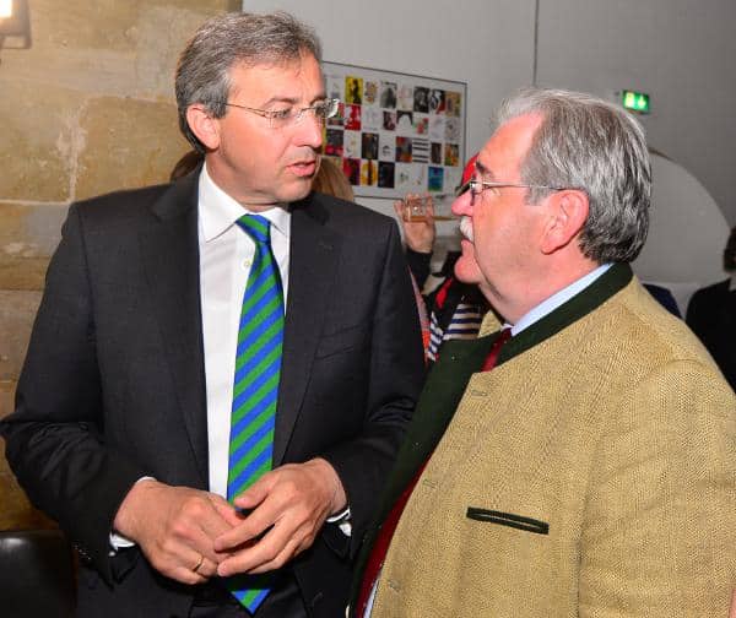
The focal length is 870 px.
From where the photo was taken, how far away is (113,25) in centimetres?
332

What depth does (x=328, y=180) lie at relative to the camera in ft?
9.20

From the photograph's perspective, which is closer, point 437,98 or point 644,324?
point 644,324

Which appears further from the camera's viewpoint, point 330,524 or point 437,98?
point 437,98

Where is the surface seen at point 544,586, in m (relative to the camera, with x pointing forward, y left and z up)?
(1.25, -0.25, -0.40)

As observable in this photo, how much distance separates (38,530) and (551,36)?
371cm

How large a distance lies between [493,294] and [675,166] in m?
4.02

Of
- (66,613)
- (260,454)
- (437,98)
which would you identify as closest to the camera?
(260,454)

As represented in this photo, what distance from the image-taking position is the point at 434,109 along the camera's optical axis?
173 inches

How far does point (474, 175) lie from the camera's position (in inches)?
59.7

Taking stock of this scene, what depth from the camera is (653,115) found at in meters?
5.25

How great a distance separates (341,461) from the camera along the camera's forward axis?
156cm

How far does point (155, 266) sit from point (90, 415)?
0.30 meters

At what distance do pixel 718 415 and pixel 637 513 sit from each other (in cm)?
18

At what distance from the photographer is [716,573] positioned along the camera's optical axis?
1.17 meters

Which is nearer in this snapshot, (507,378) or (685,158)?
(507,378)

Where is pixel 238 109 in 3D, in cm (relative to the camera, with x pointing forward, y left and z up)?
(164, 24, 38)

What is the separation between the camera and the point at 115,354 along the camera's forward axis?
1.56 metres

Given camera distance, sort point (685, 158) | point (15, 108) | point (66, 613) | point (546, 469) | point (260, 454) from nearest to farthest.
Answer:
point (546, 469), point (260, 454), point (66, 613), point (15, 108), point (685, 158)

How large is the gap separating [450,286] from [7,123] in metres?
1.73

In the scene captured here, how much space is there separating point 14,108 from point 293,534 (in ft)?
7.96

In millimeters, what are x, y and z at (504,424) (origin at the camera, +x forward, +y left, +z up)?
(1359, -214, -181)

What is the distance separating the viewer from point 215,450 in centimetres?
156
